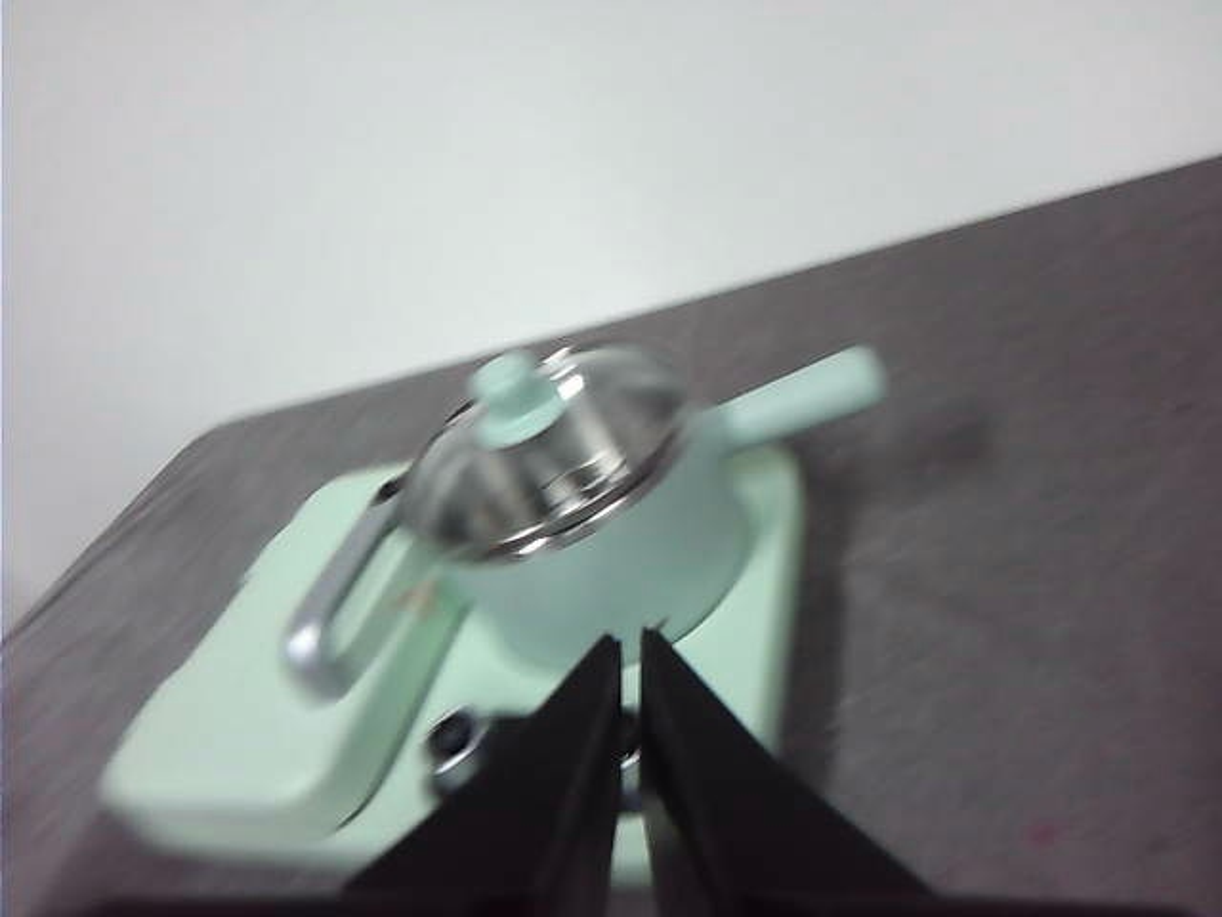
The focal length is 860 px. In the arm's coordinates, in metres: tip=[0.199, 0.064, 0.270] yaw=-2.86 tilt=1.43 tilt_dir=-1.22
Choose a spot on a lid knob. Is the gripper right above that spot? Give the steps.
Lid knob: at (510, 388)
Going straight down, the gripper lands: below the picture
Error right in the picture ≈ -0.087 m
Error up in the picture ≈ 0.267 m
Picture right, in the arm's axes = (cos(yaw), sin(yaw)) = (cos(-2.86), sin(-2.86)) = (-0.961, -0.278)
Picture up, in the arm's axes = (-sin(yaw), cos(yaw)) = (0.278, -0.961)
Move = error right × picture right + error up × picture up = -0.087 × (-0.961, -0.278) + 0.267 × (0.278, -0.961) = (0.158, -0.232) m
Goal = tip + move = (0.199, 0.064) + (0.158, -0.232) = (0.357, -0.168) m
Length of the move = √(0.158² + (-0.232)²) = 0.281 m
Lined up (within 0.02 m)? 0.281 ≥ 0.02, so no
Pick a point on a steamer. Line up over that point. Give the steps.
Steamer: at (602, 554)
Going straight down, the gripper lands: below the picture
Error right in the picture ≈ -0.069 m
Error up in the picture ≈ 0.206 m
Picture right, in the arm's axes = (cos(yaw), sin(yaw)) = (cos(-2.86), sin(-2.86)) = (-0.961, -0.278)
Picture up, in the arm's axes = (-sin(yaw), cos(yaw)) = (0.278, -0.961)
Move = error right × picture right + error up × picture up = -0.069 × (-0.961, -0.278) + 0.206 × (0.278, -0.961) = (0.124, -0.179) m
Goal = tip + move = (0.199, 0.064) + (0.124, -0.179) = (0.323, -0.115) m
Length of the move = √(0.124² + (-0.179)²) = 0.218 m
Already lined up (within 0.02 m)? 0.218 ≥ 0.02, so no
